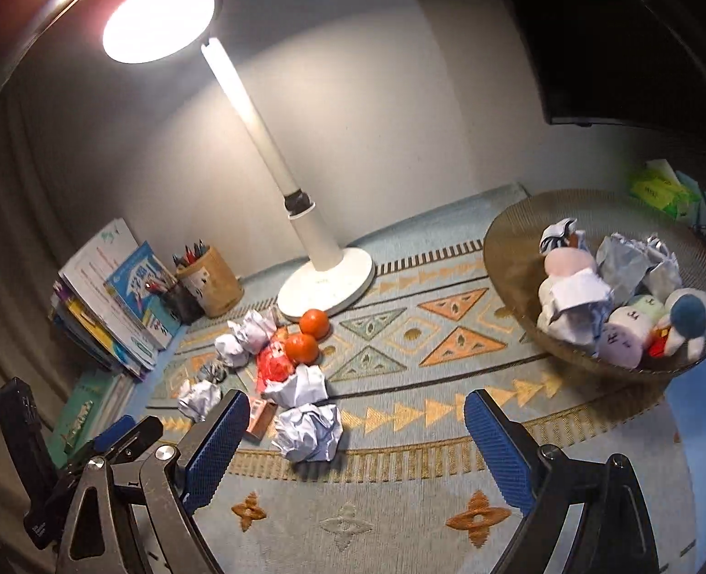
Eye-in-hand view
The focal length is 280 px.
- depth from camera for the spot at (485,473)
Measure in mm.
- 154 mm
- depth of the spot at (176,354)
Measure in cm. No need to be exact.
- 48 cm
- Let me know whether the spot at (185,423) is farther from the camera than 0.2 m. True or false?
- True
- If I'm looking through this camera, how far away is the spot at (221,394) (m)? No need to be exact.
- 0.33 m
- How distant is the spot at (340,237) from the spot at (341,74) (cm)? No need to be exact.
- 28 cm
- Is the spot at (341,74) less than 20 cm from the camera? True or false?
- False
